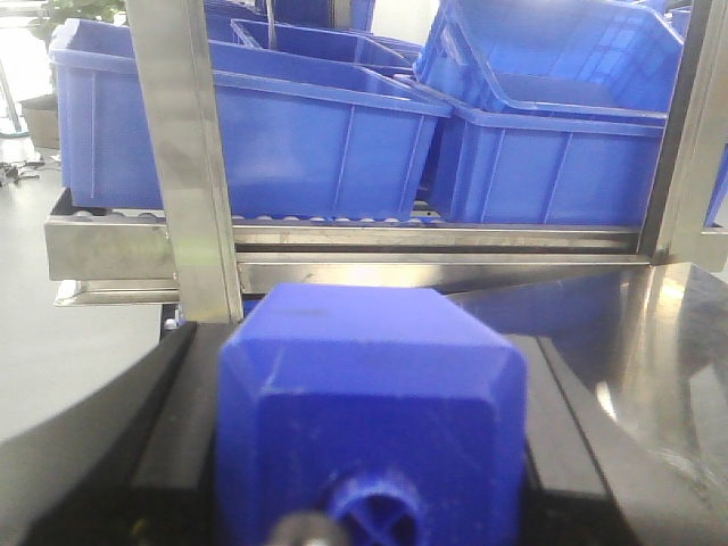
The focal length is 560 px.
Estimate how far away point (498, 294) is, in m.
0.693
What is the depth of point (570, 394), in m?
0.094
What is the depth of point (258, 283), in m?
0.632
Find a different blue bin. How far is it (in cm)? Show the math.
Position in the image: (372, 403)
Edges: (218, 415), (523, 415)
Span in the image = 523 - 218 = 305 px
Physical span ~ 4.2 cm
Distance from the camera = focal length * physical span / span in the image = 560 * 4.2 / 305 = 7.7 cm
